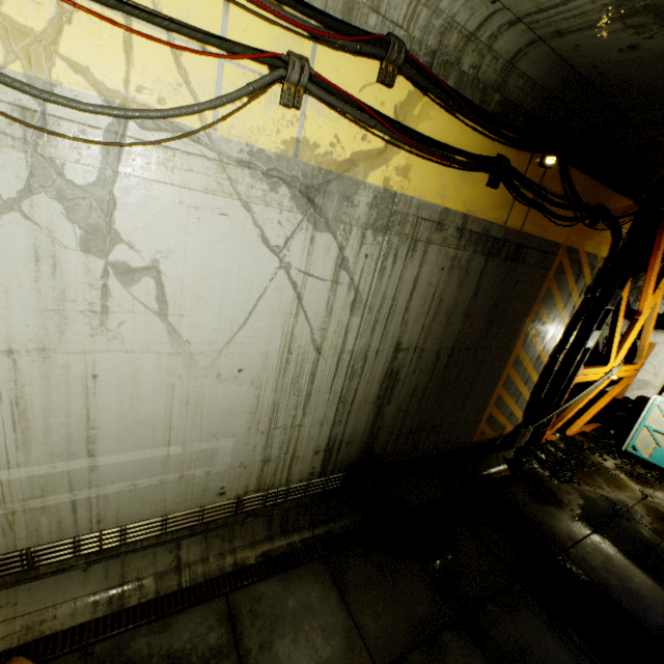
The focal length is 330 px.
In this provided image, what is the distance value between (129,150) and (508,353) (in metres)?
6.77

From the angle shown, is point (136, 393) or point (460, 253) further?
point (460, 253)

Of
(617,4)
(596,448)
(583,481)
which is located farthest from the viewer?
(596,448)

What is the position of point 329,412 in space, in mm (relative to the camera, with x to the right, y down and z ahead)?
(-38, 1187, 4902)

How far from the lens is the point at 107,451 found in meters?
3.55

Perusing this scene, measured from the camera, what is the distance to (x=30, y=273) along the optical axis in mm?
2646

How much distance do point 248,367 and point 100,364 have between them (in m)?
1.45

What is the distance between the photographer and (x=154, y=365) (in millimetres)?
3408

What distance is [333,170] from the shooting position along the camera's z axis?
3.46 metres

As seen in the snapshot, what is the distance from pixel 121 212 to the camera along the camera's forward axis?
9.06 feet

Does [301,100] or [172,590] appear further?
[172,590]

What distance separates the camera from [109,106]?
2.38 meters

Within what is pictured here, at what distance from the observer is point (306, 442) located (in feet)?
16.2

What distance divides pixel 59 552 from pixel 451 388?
6.01m

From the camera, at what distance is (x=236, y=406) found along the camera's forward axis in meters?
4.08

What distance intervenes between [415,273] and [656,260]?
783cm

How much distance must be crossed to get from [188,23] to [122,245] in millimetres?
1764

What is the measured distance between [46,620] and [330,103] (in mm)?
6329

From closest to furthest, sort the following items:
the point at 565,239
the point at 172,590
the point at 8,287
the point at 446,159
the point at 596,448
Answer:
the point at 8,287 < the point at 446,159 < the point at 172,590 < the point at 565,239 < the point at 596,448

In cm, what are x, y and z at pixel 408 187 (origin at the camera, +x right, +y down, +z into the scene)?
(91, -173, 396)

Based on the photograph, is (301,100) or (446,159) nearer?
(301,100)

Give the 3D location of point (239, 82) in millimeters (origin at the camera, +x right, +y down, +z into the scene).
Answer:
(-777, -2087, 2777)

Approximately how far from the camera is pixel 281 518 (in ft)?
17.5
